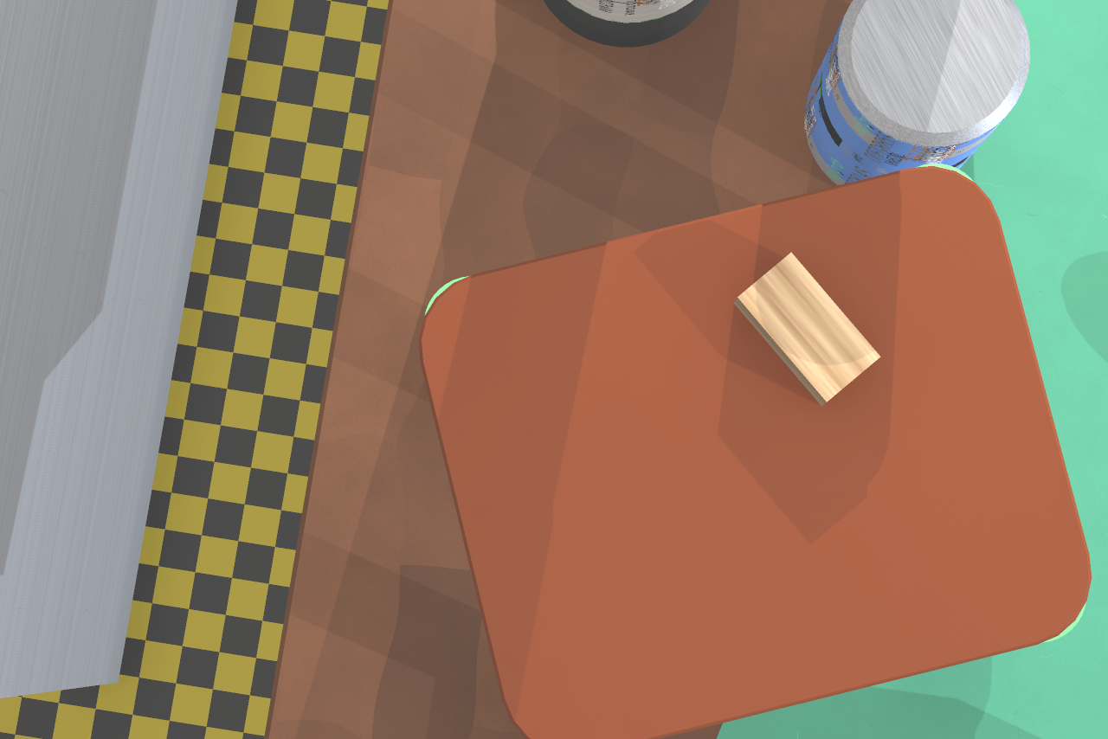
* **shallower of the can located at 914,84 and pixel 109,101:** the can located at 914,84
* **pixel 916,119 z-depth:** 84.0 centimeters
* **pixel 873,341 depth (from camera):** 74.7 centimeters
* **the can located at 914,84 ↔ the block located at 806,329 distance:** 14.5 centimeters
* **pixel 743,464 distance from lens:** 74.3 centimeters
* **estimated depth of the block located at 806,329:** 73.3 centimeters
